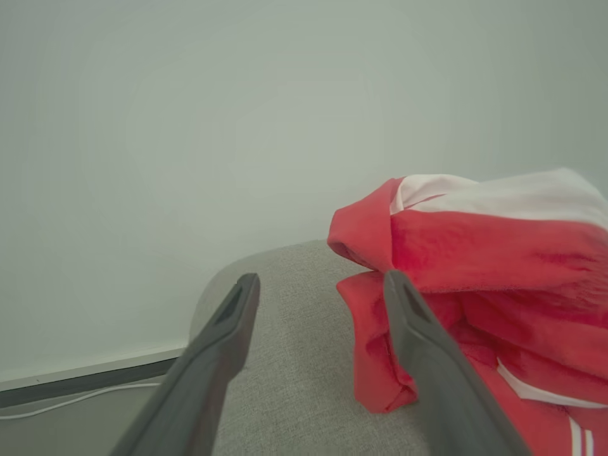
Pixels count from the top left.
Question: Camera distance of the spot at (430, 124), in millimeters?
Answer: 563 millimeters

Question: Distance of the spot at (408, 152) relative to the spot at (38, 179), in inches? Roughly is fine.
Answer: 23 inches

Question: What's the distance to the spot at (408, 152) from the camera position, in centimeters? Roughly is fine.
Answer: 58 centimeters

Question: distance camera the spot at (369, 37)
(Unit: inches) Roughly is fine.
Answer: 19 inches

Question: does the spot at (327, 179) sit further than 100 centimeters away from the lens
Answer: no

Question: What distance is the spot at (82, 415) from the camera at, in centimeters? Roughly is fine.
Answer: 54 centimeters

